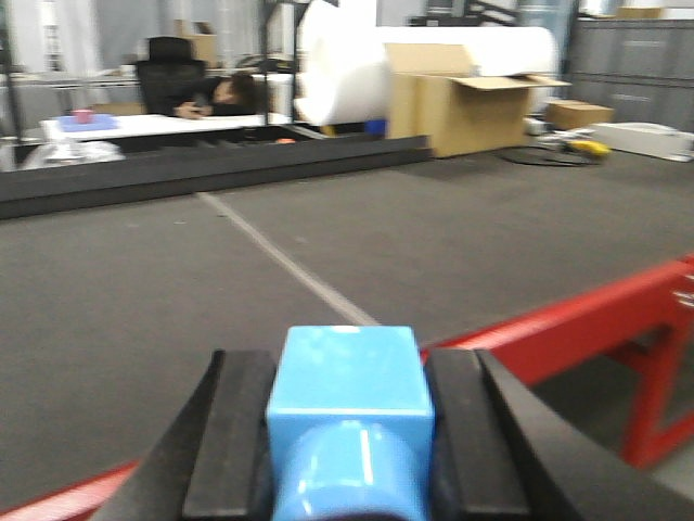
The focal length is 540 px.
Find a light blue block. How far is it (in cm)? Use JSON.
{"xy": [350, 411], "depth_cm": 9.1}
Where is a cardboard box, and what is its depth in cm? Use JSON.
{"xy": [468, 114], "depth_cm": 167.8}
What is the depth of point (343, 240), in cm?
104.3
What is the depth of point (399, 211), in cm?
120.8
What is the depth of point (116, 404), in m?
0.59
